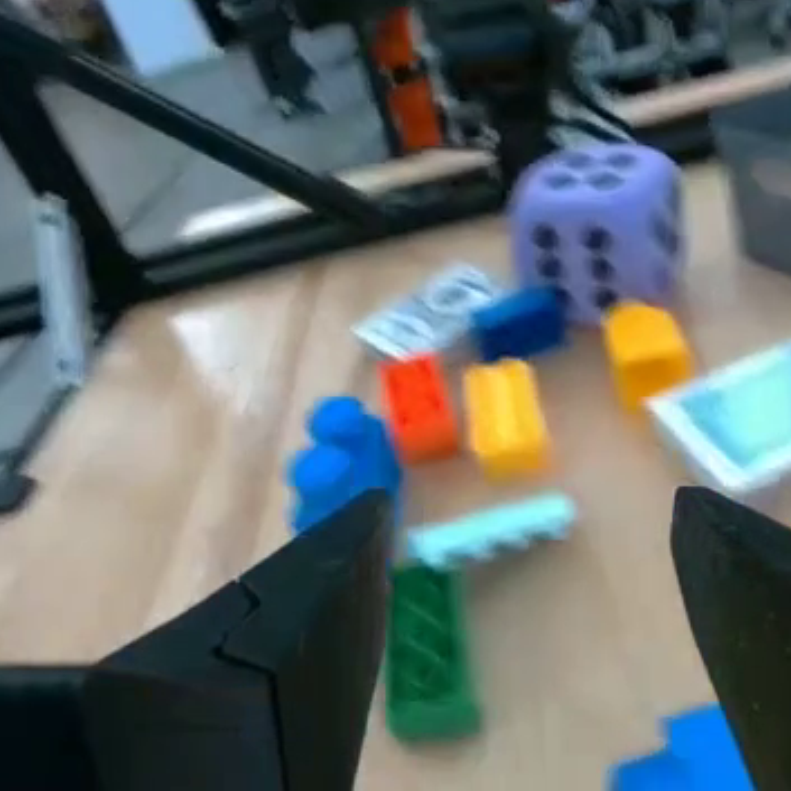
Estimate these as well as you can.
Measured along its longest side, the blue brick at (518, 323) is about two inches.
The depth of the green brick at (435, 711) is nine inches.
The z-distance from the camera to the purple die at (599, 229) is fifteen inches.
